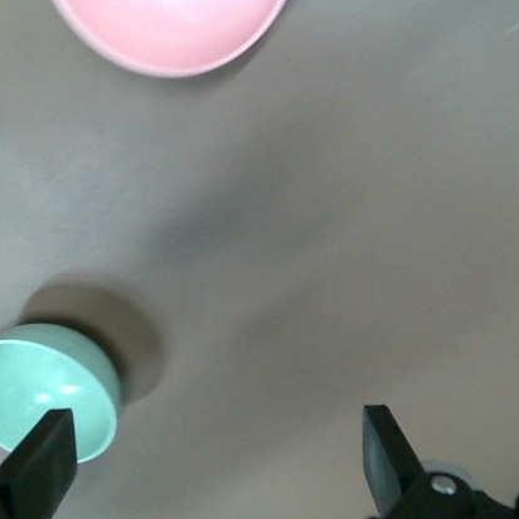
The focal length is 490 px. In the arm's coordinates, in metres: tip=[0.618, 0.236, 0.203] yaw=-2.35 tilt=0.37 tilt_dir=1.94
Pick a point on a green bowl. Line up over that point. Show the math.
Green bowl: at (39, 368)
Spot straight below the gripper: (280, 193)
Offset right in the image ≈ -0.205 m
Offset up in the image ≈ -0.163 m
Image right, in the arm's axes = (cos(yaw), sin(yaw)) = (cos(-2.35), sin(-2.35)) = (-0.703, -0.711)
Image up, in the arm's axes = (-sin(yaw), cos(yaw)) = (0.711, -0.703)
Move = offset right × image right + offset up × image up = -0.205 × (-0.703, -0.711) + (-0.163) × (0.711, -0.703) = (0.028, 0.260) m
Target = tip + move = (0.618, 0.236) + (0.028, 0.260) = (0.646, 0.496) m
Length of the move = √(0.028² + 0.260²) = 0.262 m
Already lined up (within 0.02 m)? 0.262 ≥ 0.02, so no
